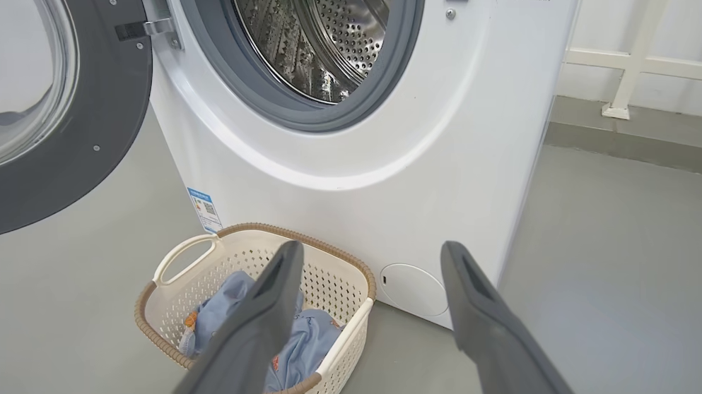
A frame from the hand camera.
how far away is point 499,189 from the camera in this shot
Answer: From the look of it, point 499,189 is 0.344 m from the camera.
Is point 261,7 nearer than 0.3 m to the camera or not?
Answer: No
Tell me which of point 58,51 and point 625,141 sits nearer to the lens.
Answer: In the comparison between point 58,51 and point 625,141, the closer to the camera is point 58,51.
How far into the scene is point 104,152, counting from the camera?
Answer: From the lens, point 104,152 is about 0.468 m away.
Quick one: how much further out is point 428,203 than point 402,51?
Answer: The distance from the camera to point 428,203 exceeds that to point 402,51 by 0.065 m.
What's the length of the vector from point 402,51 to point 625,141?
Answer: The estimated distance from point 625,141 to point 402,51 is 0.885 m.
